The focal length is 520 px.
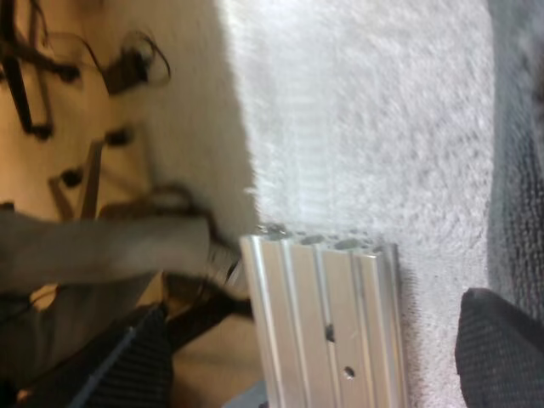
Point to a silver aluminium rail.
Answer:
(323, 326)

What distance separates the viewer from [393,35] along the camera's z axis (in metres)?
0.18

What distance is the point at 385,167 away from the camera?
20.0 centimetres

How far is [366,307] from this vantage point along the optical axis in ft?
0.75

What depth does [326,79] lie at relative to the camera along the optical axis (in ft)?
0.66

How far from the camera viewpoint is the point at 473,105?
6.67 inches

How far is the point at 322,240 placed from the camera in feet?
0.77

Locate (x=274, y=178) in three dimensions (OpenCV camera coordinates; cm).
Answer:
(-0.4, -1.6, 24.0)

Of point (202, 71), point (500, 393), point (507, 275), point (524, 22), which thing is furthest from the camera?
point (202, 71)

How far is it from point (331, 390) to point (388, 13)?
0.17 meters

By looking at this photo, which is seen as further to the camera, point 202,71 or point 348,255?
point 202,71

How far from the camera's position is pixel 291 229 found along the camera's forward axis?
0.24 m

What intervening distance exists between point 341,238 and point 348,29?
86 mm

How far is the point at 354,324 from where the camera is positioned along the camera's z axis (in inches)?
9.09

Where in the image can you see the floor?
[128,170]

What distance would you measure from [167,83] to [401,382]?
0.72 m

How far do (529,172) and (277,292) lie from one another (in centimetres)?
13.2

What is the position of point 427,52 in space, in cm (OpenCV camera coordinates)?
(4.8, -5.3, 17.2)

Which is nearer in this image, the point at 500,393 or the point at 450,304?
the point at 500,393
